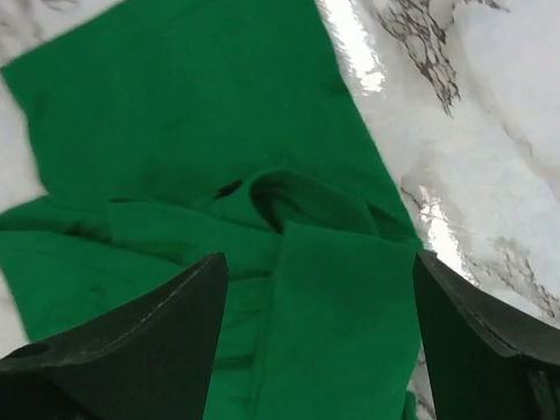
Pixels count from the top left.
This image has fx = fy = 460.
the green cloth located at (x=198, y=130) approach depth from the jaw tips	107 mm.
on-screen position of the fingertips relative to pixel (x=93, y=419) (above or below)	Above.
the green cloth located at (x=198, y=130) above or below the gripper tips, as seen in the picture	Above.
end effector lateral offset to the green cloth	67 mm left.
